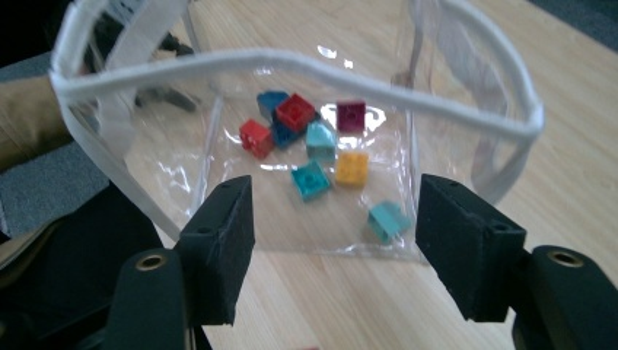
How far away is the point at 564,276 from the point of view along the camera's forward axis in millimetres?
62

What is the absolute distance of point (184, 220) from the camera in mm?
335

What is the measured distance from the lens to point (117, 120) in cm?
19.0

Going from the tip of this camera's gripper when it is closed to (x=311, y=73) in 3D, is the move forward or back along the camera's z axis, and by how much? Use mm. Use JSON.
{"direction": "forward", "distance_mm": 39}

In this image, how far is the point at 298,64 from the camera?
0.500 feet

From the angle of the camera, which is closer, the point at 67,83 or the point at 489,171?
the point at 67,83

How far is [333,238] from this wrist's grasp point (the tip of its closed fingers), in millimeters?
215

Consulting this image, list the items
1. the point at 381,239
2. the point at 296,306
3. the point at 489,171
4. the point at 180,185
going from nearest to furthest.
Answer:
the point at 489,171, the point at 296,306, the point at 381,239, the point at 180,185

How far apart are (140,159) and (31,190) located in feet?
3.431

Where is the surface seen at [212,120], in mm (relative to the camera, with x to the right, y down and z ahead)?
(-118, -67, 388)

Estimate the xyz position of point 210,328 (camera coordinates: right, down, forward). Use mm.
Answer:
(-89, 140, 287)

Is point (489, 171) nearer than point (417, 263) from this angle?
Yes

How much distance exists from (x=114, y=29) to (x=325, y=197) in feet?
0.911

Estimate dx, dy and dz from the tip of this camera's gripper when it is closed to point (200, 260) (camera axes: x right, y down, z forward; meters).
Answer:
(-0.033, 0.012, -0.042)

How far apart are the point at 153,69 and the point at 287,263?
218 mm

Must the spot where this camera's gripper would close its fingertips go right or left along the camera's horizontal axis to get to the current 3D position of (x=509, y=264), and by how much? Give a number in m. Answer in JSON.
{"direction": "right", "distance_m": 0.037}

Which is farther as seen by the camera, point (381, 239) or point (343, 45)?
point (343, 45)

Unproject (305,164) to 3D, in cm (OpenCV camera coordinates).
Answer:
(-0.3, -1.2, 35.8)

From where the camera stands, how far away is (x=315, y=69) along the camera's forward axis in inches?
5.88

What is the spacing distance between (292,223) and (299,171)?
0.055 metres

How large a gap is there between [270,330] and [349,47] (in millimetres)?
367

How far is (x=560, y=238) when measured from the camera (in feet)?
1.015

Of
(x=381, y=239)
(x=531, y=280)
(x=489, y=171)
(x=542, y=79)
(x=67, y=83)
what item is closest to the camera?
(x=531, y=280)

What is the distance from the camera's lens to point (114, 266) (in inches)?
15.70

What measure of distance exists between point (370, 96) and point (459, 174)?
24.7 cm

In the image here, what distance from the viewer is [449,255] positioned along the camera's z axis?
87 millimetres

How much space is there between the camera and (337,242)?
0.317 metres
